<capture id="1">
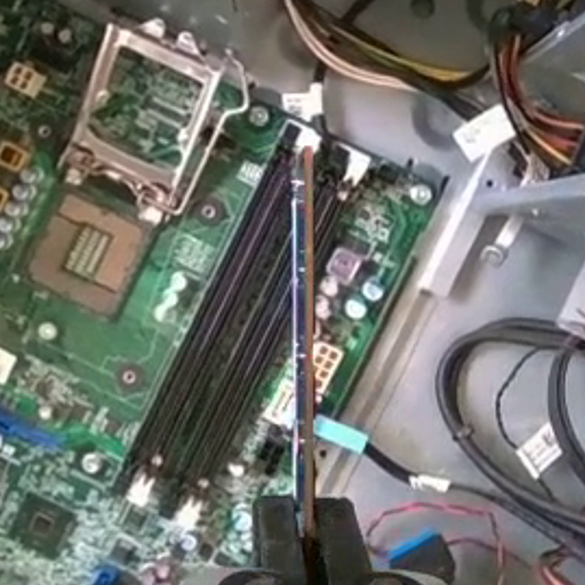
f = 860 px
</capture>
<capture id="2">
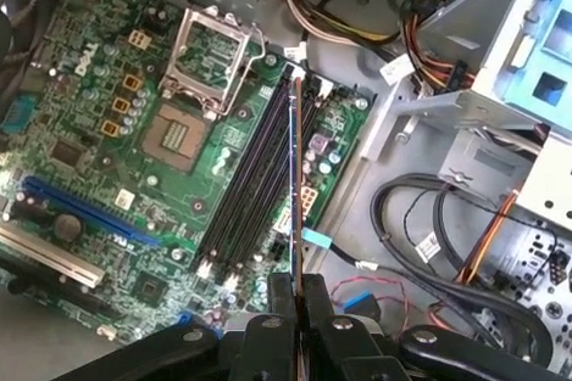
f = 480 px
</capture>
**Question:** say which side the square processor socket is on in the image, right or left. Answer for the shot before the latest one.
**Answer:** Left.

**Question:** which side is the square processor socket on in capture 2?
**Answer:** Left.

